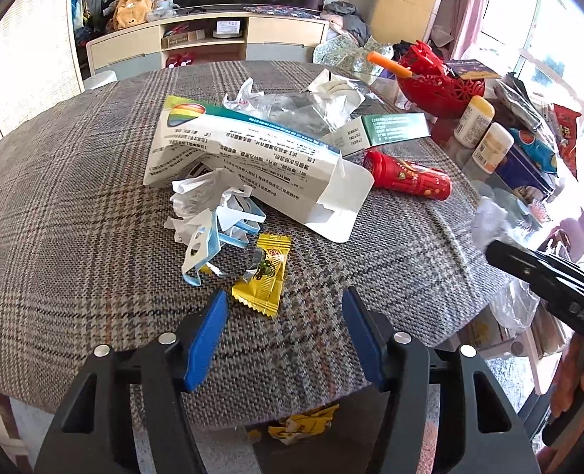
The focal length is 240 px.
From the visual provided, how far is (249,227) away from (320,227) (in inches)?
2.02

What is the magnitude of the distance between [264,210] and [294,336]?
0.087 meters

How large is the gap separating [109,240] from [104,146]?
136 mm

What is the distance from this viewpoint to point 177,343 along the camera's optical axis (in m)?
0.069

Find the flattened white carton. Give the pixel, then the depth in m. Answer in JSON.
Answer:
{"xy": [247, 153], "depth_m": 0.114}

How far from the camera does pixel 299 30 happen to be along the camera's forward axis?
0.995 metres

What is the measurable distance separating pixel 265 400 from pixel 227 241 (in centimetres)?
8.9

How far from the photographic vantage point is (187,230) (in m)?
0.125

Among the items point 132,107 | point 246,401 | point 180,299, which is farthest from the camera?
point 132,107

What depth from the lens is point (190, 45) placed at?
940 millimetres

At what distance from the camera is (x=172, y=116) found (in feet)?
0.416

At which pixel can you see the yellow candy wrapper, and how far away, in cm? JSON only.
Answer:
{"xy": [263, 278], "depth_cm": 12.6}

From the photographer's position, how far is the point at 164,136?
12.4 centimetres

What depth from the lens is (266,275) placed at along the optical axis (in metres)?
0.127

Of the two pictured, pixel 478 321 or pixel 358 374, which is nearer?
pixel 358 374

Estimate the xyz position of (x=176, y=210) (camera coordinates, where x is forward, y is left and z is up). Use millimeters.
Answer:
(125, 67, 15)

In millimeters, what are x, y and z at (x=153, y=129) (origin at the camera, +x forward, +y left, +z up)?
(206, 150, 116)

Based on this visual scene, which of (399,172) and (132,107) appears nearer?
(399,172)

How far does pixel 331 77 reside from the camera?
233mm
